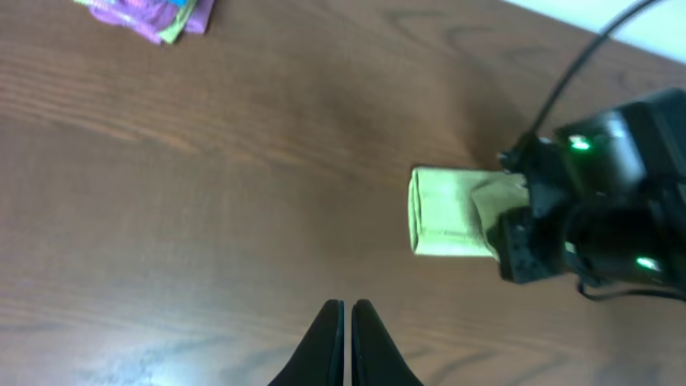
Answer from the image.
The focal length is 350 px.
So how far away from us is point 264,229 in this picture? It's roughly 37.3 cm from the lens.
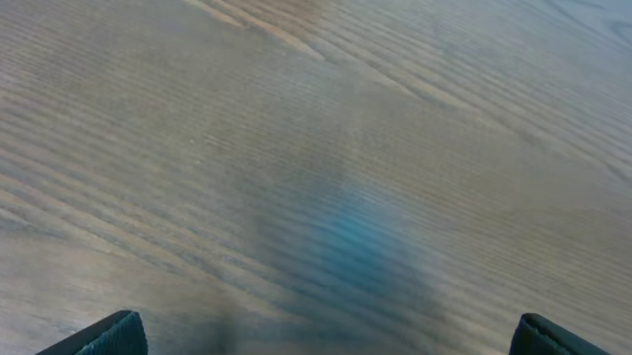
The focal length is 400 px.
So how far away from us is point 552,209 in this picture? It's roughly 27.2 cm from the lens.
